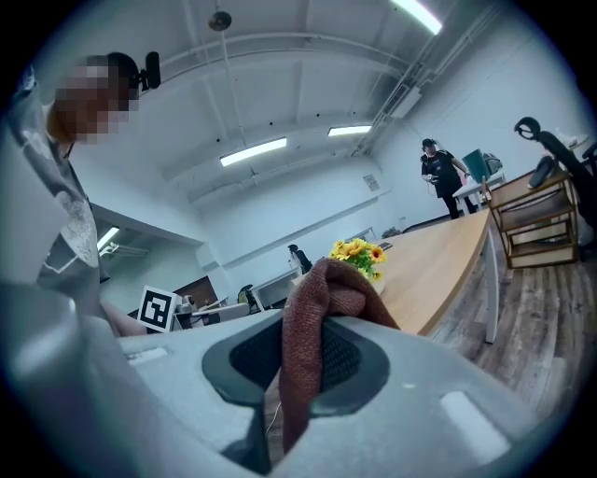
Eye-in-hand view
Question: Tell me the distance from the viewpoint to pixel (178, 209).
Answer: 2.29 m

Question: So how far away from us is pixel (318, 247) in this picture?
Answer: 3.66 m

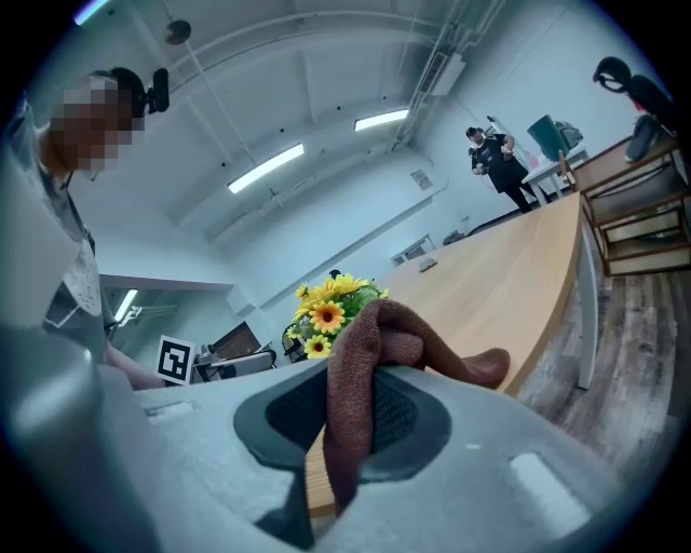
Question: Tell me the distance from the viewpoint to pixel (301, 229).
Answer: 3.36 m

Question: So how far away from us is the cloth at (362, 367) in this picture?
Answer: 0.09 m

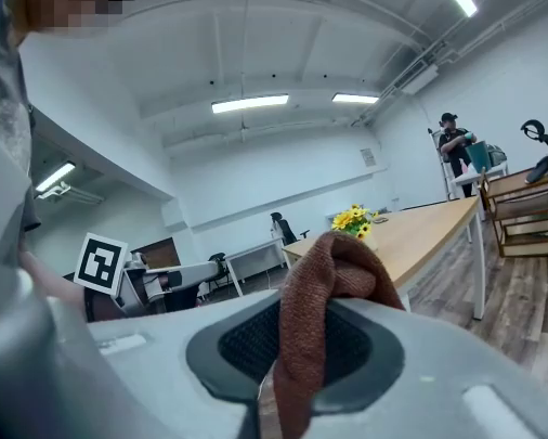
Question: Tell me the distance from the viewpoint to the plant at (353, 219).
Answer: 0.50 m

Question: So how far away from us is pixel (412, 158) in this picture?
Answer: 3.27 m

